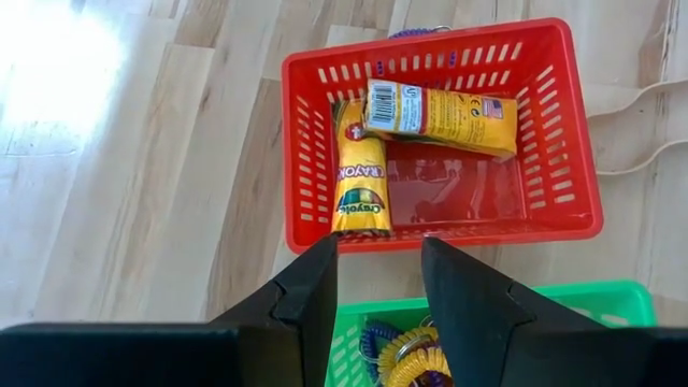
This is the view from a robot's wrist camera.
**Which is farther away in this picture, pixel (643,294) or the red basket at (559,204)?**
red basket at (559,204)

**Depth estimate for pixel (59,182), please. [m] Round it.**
0.28

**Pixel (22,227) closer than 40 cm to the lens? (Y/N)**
Y

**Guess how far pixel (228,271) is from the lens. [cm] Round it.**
24

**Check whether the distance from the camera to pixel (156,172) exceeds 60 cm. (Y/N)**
N

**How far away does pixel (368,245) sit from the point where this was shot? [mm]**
174

